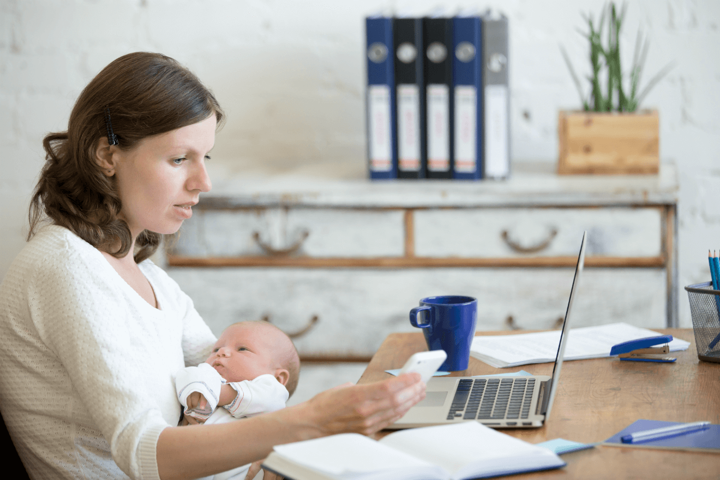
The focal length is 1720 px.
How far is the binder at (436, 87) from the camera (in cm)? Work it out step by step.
Endpoints: (438, 18), (438, 177)
Actual size ≈ 28.6 cm
Size in the image = 177 - 18 = 159 px
Depth = focal length · actual size / size in the image = 1720 · 28.6 / 159 = 309.4 cm
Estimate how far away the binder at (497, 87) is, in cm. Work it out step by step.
Endpoints: (495, 18), (496, 178)
Actual size ≈ 28.6 cm
Size in the image = √((496 - 495)² + (178 - 18)²) = 160 px
Depth = focal length · actual size / size in the image = 1720 · 28.6 / 160 = 307.4 cm
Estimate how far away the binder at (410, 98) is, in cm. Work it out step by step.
Endpoints: (407, 18), (411, 177)
Actual size ≈ 28.7 cm
Size in the image = √((411 - 407)² + (177 - 18)²) = 159 px
Depth = focal length · actual size / size in the image = 1720 · 28.7 / 159 = 310.5 cm
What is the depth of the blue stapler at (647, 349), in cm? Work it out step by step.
Endpoints: (610, 349), (669, 349)
Actual size ≈ 8.4 cm
Size in the image = 669 - 610 = 59 px
Depth = focal length · actual size / size in the image = 1720 · 8.4 / 59 = 244.9 cm
